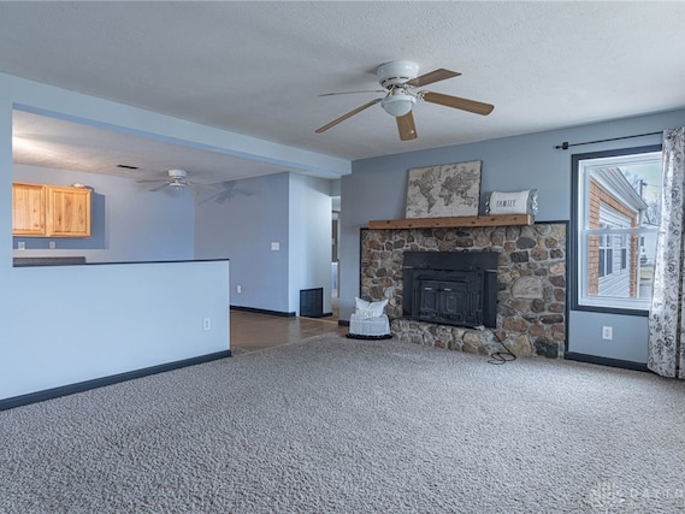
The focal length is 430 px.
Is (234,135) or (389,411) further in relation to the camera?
(234,135)

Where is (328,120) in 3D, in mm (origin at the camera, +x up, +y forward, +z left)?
(1281, 4092, 137)

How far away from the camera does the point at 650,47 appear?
2.61 meters

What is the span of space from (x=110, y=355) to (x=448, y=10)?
345 cm

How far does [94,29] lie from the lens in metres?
2.38

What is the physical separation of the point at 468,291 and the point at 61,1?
4.23m

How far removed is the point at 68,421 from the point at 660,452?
3514 millimetres

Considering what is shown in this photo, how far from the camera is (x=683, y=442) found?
2541 millimetres

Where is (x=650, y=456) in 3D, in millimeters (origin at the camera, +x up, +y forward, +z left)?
(-1075, 2359, -1657)

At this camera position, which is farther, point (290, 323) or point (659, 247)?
point (290, 323)

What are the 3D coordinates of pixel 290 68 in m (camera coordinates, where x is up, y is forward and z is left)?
(1.25, 2.88, 0.34)

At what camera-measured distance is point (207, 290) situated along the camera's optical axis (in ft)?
14.1

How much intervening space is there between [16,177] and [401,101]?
5862 mm

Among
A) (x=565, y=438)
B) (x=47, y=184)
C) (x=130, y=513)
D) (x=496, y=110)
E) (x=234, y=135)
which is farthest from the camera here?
(x=47, y=184)

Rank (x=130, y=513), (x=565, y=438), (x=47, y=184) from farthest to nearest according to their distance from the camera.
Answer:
(x=47, y=184)
(x=565, y=438)
(x=130, y=513)

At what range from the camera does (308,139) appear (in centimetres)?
478

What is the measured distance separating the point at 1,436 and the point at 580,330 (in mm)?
4688

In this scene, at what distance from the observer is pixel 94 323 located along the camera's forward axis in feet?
11.2

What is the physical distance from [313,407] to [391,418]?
552 mm

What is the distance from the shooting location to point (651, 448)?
8.06 ft

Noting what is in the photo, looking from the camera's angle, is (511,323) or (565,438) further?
(511,323)

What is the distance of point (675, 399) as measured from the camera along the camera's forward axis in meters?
3.25

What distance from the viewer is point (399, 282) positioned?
552 cm
